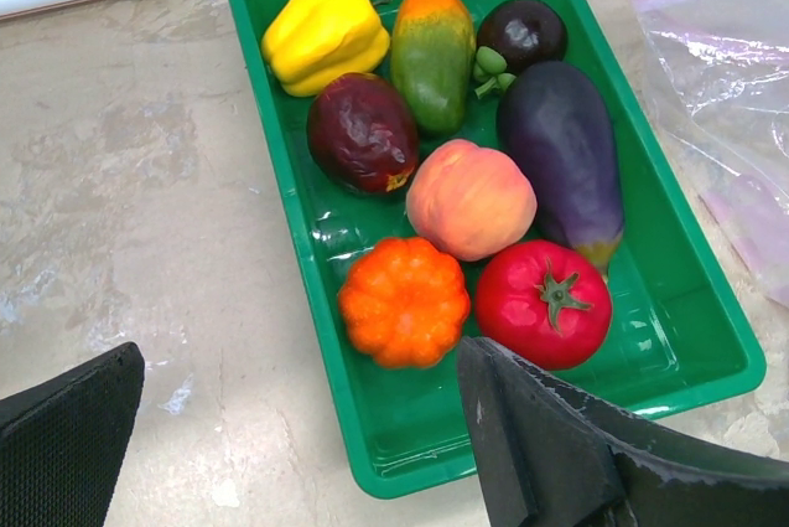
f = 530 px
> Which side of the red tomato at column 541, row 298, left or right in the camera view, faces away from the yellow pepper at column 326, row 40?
right
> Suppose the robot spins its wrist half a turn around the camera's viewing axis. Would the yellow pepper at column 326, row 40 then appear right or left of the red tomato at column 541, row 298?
right
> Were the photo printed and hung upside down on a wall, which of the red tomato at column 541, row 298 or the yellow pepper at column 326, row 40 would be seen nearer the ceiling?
the red tomato
